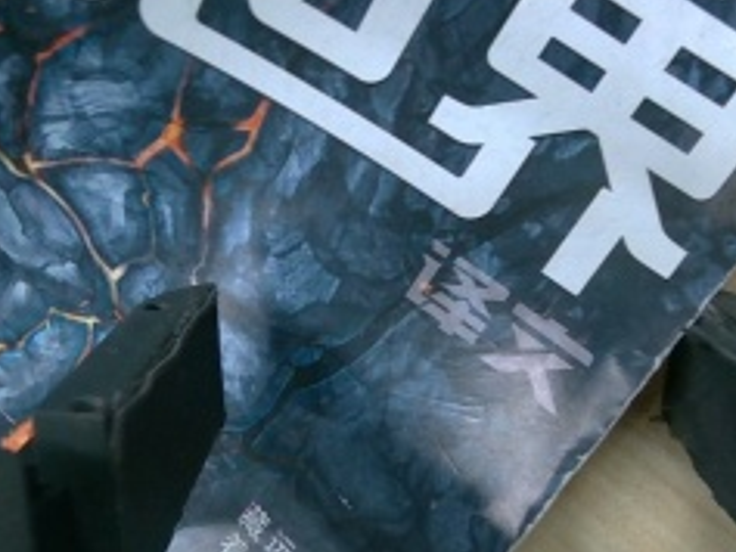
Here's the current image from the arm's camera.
point (663,494) z distance from camera:
102 mm
straight-line distance point (293,283) to point (663,494):
65 mm
camera range to point (293,283):
92 mm
point (700,200) distance from viewpoint:
78 mm
